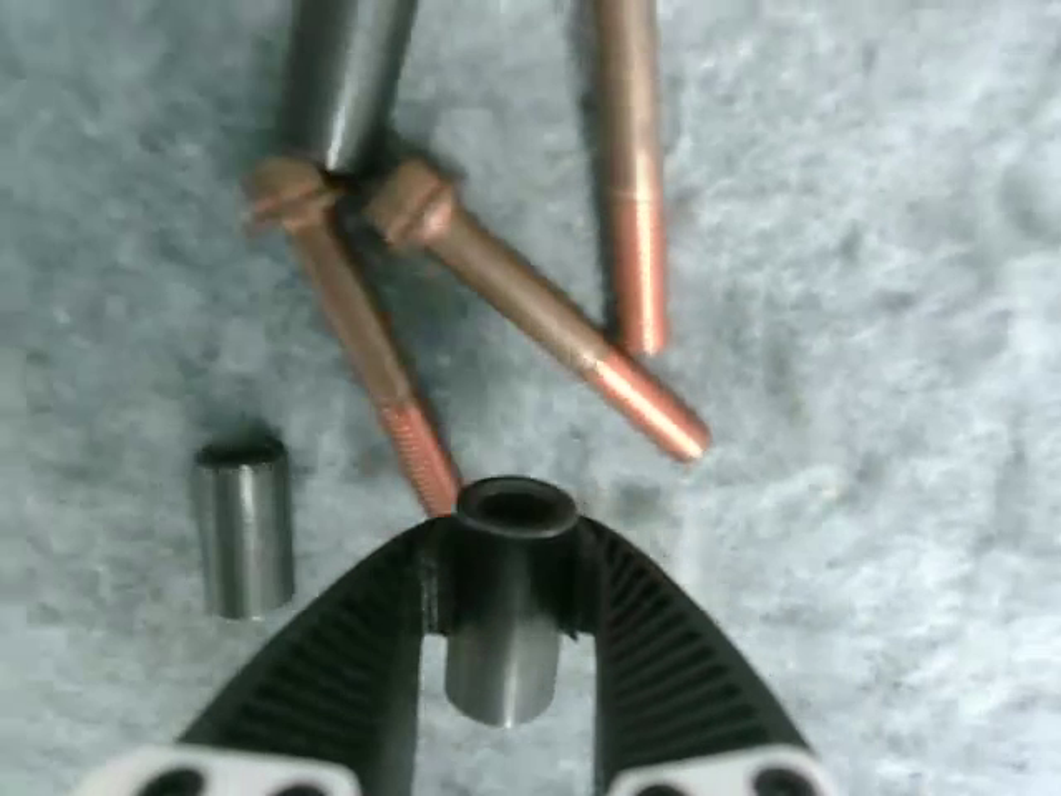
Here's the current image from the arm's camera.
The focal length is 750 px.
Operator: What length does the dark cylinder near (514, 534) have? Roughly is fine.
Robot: approximately 4 centimeters
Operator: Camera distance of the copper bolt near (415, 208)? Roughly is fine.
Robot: approximately 12 centimeters
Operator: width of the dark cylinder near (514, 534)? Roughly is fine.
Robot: approximately 2 centimeters
